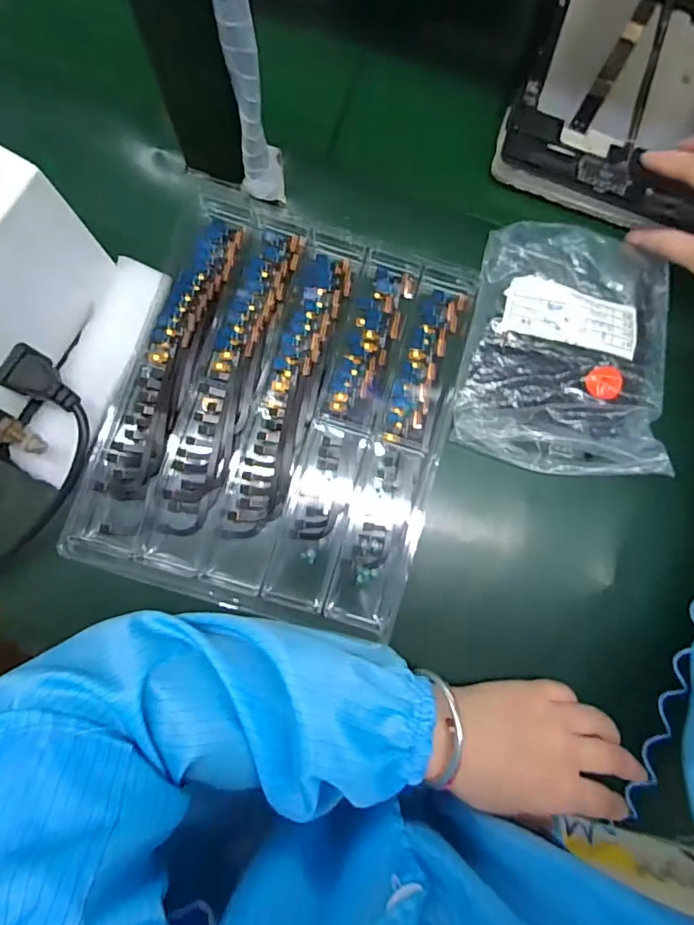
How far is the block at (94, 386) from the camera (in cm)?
32.1
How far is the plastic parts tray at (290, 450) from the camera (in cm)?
33.0
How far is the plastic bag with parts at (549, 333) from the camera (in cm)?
34.2
